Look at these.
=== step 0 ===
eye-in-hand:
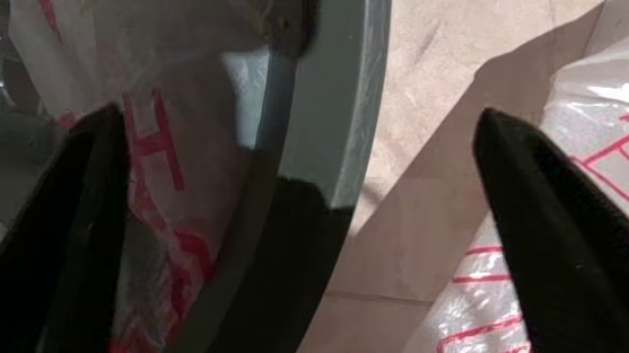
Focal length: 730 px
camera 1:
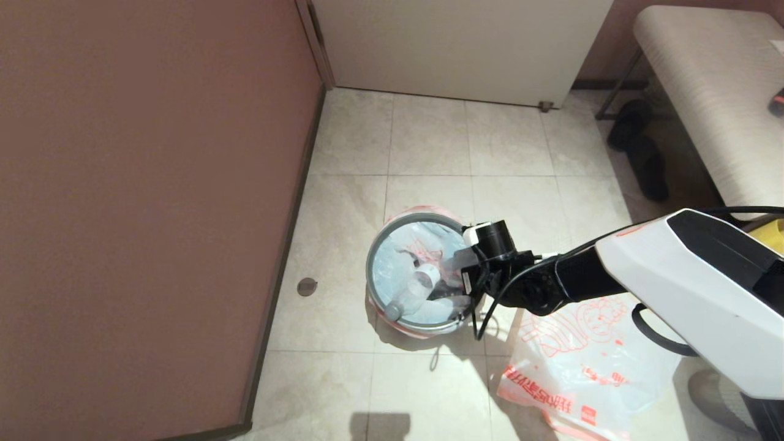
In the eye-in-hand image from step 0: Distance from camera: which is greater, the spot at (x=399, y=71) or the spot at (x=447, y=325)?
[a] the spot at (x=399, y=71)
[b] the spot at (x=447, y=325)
[a]
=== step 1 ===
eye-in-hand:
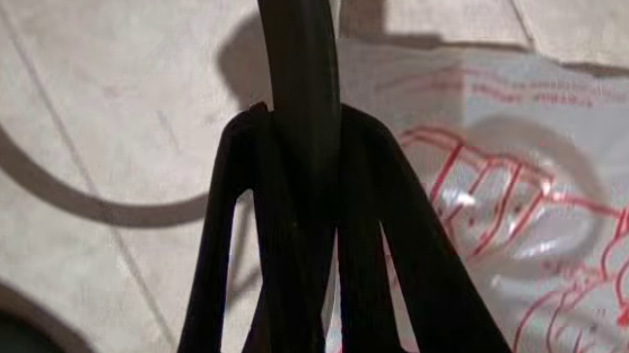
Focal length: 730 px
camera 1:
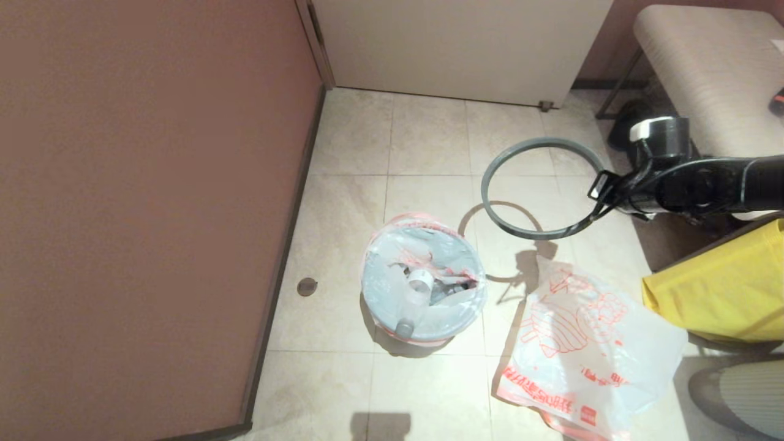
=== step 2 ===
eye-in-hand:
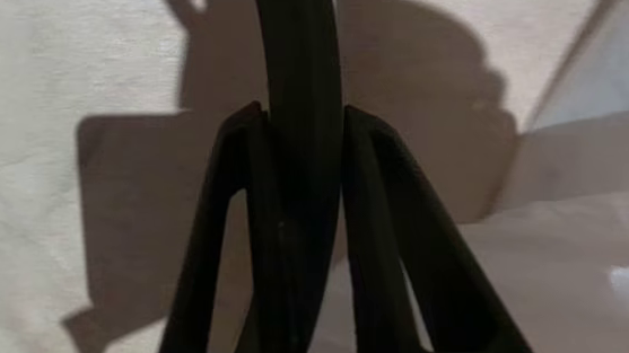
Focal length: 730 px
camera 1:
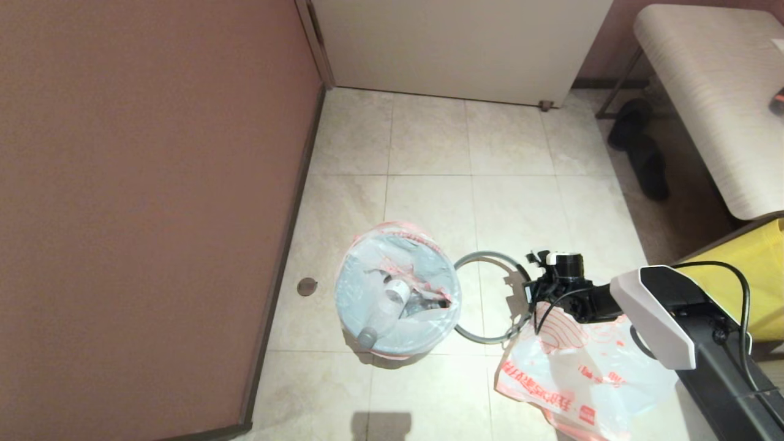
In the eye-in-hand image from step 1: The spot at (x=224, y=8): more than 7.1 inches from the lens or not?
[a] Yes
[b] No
[a]
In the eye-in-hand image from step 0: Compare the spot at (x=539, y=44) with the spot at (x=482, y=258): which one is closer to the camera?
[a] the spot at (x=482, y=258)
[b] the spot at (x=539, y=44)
[a]
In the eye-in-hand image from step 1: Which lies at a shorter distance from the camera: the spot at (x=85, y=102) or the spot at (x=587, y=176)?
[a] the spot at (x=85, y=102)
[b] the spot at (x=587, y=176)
[b]
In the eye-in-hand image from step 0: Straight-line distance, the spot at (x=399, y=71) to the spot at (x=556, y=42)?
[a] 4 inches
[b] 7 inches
[a]
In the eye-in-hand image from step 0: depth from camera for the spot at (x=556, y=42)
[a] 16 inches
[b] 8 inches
[a]
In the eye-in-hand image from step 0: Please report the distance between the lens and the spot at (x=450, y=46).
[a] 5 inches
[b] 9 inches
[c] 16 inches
[c]
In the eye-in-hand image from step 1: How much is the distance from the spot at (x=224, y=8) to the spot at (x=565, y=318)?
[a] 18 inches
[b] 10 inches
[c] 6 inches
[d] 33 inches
[b]
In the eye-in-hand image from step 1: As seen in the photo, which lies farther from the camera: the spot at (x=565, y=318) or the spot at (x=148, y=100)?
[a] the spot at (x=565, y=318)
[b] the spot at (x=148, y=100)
[b]
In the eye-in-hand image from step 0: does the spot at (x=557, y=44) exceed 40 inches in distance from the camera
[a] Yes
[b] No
[b]
